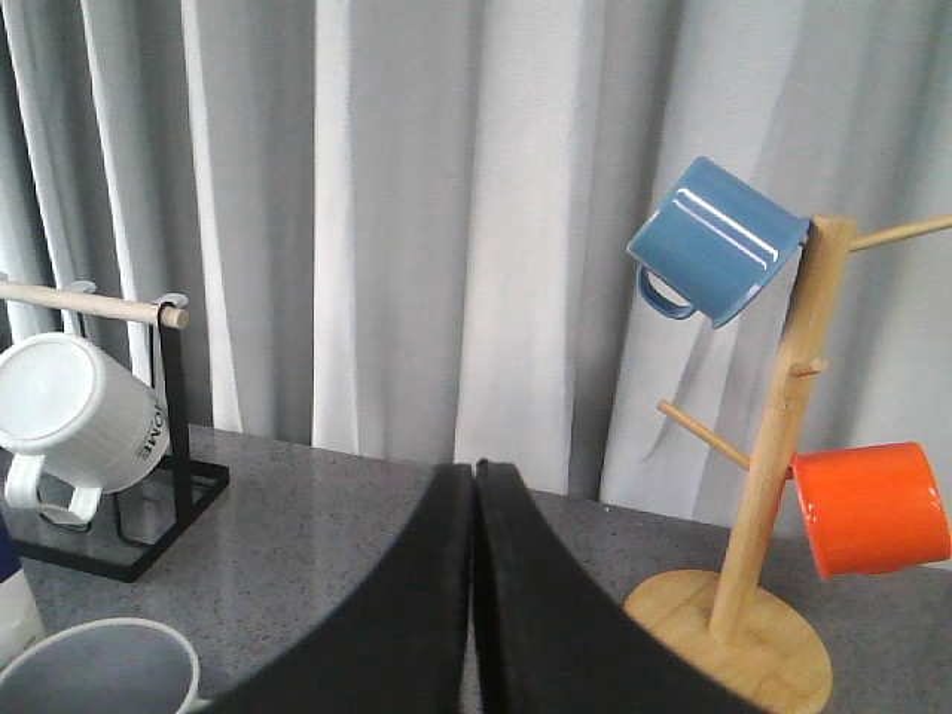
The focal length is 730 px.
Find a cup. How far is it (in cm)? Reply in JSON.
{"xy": [716, 241], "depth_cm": 37.2}
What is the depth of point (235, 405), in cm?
69.2
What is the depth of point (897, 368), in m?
0.541
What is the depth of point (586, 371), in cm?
62.5
